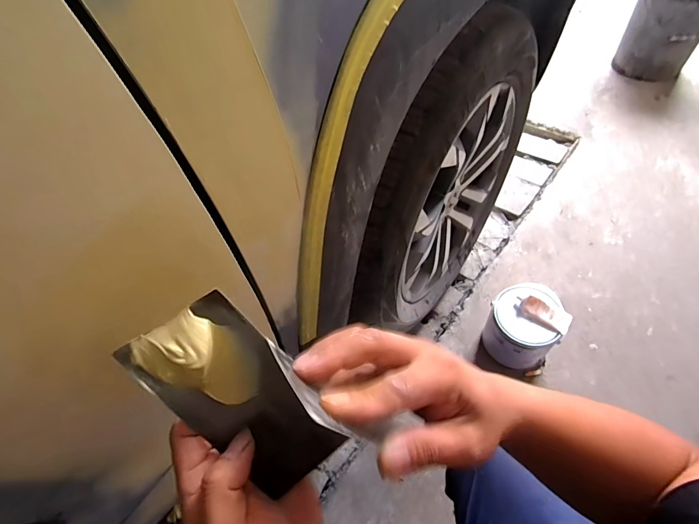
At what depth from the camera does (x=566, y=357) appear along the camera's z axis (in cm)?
93.0

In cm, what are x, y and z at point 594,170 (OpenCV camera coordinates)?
(87.4, -32.5, 132.9)

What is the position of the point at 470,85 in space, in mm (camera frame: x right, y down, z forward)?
(179, -260, 551)

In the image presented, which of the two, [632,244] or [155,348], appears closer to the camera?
[155,348]

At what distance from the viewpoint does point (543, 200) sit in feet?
4.152

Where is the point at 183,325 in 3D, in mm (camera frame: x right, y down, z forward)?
(-94, 36, 212)

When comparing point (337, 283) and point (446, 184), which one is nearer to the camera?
point (337, 283)

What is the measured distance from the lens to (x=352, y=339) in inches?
8.84

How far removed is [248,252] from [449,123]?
378mm

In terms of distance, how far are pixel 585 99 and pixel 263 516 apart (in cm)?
192.7

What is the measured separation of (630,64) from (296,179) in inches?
77.93

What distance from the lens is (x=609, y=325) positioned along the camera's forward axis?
0.975 meters

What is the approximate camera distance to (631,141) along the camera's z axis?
1374 mm

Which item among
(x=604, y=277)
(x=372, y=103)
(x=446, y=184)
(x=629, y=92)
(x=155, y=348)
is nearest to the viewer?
(x=155, y=348)

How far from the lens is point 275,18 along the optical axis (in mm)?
238

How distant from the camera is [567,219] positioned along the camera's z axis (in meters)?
1.209

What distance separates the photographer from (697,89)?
1579 mm

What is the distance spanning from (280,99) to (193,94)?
0.214ft

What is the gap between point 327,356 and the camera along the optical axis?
0.215 metres

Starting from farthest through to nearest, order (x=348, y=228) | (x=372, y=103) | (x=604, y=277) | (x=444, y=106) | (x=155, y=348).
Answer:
(x=604, y=277) > (x=444, y=106) > (x=348, y=228) > (x=372, y=103) > (x=155, y=348)

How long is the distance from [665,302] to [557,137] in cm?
76.2

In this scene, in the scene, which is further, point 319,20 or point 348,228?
point 348,228

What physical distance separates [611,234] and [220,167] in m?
1.275
